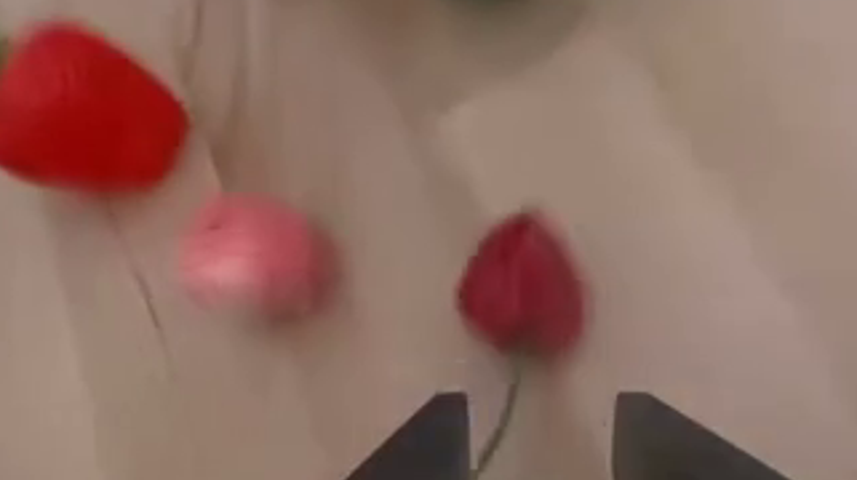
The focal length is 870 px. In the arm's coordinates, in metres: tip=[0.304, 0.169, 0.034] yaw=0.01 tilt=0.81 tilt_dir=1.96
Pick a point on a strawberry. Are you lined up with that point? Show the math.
Strawberry: pixel (78, 121)
Where the gripper would land, going straight down: (630, 472)
Offset right in the image ~ -0.108 m
Offset up in the image ~ 0.076 m
Image right, in the arm's axes = (cos(yaw), sin(yaw)) = (cos(0.01), sin(0.01)) = (1.000, 0.010)
Image up, in the arm's axes = (-sin(yaw), cos(yaw)) = (-0.010, 1.000)
Move = offset right * image right + offset up * image up = -0.108 * (1.000, 0.010) + 0.076 * (-0.010, 1.000) = (-0.109, 0.075) m
Target = tip + move = (0.304, 0.169) + (-0.109, 0.075) = (0.195, 0.244) m
Length of the move = sqrt((-0.109)**2 + 0.075**2) = 0.132 m
Lined up (within 0.02 m)? 0.132 >= 0.02, so no
